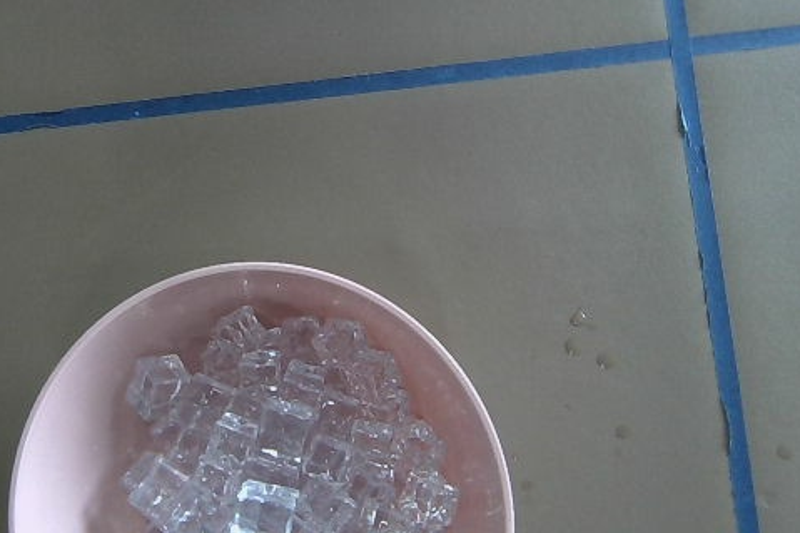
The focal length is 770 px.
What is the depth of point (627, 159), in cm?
40.2
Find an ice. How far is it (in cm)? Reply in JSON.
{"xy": [159, 380], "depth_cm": 37.1}
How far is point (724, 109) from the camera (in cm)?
40.0
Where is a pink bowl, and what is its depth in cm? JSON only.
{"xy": [70, 513], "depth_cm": 35.4}
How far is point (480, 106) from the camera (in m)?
0.411
